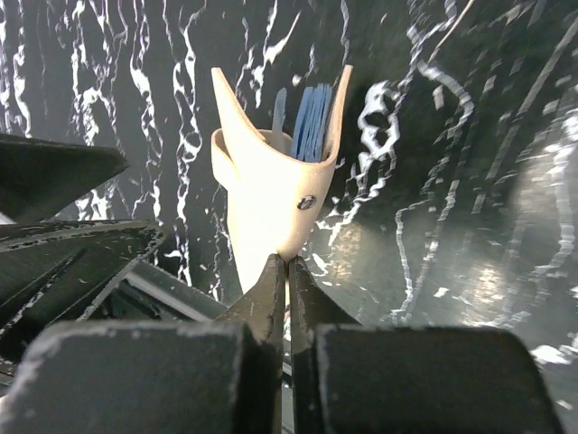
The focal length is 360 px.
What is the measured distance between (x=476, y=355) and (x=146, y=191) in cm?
34.5

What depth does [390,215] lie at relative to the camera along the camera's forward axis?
22.2 centimetres

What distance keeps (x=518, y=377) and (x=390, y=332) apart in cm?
1.2

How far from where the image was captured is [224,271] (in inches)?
12.14

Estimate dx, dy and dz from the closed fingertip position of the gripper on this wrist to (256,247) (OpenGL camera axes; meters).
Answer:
(-0.014, 0.008, -0.002)

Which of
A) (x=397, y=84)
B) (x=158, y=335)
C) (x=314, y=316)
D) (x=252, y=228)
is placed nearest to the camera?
(x=158, y=335)

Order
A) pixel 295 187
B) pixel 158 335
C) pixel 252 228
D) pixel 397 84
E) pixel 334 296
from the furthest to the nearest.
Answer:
pixel 334 296
pixel 397 84
pixel 252 228
pixel 295 187
pixel 158 335

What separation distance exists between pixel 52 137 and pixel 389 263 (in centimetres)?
39.9

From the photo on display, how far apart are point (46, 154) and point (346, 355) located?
0.767 feet

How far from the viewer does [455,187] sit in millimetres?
198

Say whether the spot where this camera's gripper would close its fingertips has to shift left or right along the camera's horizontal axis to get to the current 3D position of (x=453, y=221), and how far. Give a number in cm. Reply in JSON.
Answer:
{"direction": "right", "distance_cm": 9.5}

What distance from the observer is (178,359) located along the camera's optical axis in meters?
0.033

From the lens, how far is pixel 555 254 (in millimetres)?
181

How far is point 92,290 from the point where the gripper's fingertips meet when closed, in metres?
0.093

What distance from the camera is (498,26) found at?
172 millimetres

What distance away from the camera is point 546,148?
0.173m

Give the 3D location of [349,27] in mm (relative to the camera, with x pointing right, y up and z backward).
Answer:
(33, 114, -208)

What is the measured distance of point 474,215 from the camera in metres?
0.197

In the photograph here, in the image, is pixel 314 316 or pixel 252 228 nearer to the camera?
pixel 314 316

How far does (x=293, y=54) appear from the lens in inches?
9.03

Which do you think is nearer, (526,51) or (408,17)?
(526,51)

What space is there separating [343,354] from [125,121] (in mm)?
354

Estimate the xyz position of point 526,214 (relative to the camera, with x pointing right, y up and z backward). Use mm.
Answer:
(123, 3, -184)

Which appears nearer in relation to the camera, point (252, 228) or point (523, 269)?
point (252, 228)

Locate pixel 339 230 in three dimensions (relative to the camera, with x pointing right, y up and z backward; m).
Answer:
(0.032, -0.006, -0.242)

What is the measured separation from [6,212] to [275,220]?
18.1 cm

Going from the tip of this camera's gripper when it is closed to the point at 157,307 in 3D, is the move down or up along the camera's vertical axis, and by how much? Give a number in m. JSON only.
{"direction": "down", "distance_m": 0.072}
